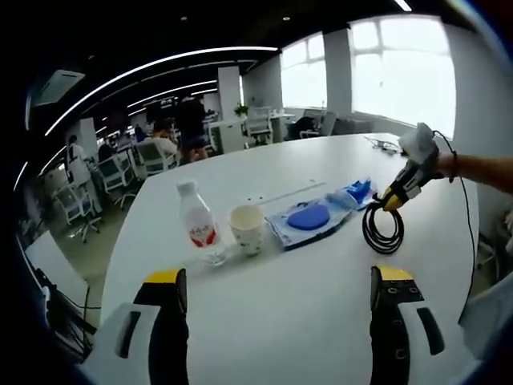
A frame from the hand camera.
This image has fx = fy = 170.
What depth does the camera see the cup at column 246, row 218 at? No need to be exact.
13 in, roughly.
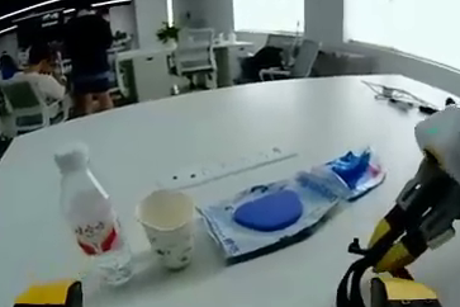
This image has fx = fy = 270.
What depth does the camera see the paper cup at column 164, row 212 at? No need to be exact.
13 in, roughly.
